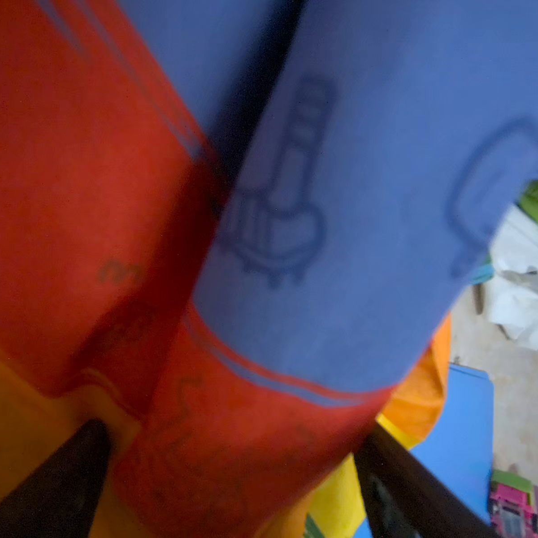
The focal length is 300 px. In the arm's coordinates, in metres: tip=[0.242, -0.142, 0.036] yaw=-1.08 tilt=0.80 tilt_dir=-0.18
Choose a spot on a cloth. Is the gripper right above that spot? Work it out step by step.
Cloth: pixel (533, 299)
Going straight down, the gripper lands at: (191, 416)
Error right in the image: about 0.329 m
Error up in the image: about 0.044 m
Image right, in the arm's axes = (cos(yaw), sin(yaw)) = (cos(-1.08), sin(-1.08)) = (0.471, -0.882)
Image up, in the arm's axes = (-sin(yaw), cos(yaw)) = (0.882, 0.471)
Move = error right * image right + error up * image up = 0.329 * (0.471, -0.882) + 0.044 * (0.882, 0.471) = (0.194, -0.269) m
New position = tip + move = (0.242, -0.142) + (0.194, -0.269) = (0.436, -0.411) m
Length of the move = sqrt(0.194^2 + (-0.269)^2) = 0.332 m
Lined up (within 0.02 m)? 0.332 >= 0.02, so no
